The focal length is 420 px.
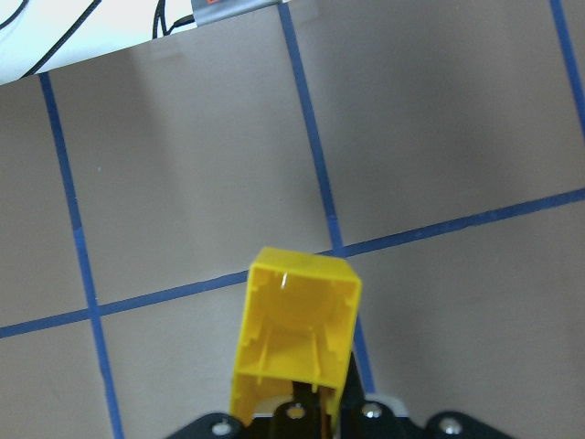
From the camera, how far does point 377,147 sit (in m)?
0.391

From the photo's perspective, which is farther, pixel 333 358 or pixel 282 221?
pixel 282 221

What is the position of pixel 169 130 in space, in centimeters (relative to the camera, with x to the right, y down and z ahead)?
(-11.9, -8.6, 40.2)

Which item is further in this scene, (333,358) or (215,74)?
(215,74)

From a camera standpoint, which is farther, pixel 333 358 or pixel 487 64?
pixel 487 64

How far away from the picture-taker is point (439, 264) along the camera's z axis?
385 mm

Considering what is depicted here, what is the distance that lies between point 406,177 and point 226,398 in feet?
0.860

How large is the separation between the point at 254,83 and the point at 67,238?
0.231 meters

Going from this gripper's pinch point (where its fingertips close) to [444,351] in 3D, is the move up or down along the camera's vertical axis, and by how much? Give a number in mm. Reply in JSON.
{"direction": "down", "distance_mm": 60}

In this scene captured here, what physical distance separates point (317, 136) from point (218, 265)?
151 mm

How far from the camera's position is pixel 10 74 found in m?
0.466

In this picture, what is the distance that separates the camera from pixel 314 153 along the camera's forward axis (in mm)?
393

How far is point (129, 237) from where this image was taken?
40.1 cm

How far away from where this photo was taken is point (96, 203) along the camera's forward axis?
1.324 feet

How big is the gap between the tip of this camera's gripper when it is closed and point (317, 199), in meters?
0.244

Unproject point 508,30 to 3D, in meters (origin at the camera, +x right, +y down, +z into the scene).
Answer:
(0.196, -0.175, 0.387)

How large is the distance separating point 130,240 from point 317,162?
0.191 meters

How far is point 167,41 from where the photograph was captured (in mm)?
405

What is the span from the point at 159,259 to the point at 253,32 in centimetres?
23.1

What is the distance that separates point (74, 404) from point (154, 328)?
106 millimetres

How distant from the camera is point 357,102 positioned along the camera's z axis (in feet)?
1.289

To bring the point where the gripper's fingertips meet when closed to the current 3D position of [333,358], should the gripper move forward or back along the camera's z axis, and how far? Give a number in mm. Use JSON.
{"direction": "back", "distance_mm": 25}

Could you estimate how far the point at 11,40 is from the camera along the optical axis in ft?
1.568

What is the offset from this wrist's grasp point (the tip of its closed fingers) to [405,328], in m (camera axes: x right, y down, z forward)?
(0.088, 0.040, 0.224)

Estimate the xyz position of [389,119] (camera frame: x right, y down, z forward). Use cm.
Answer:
(8.7, -9.4, 39.1)
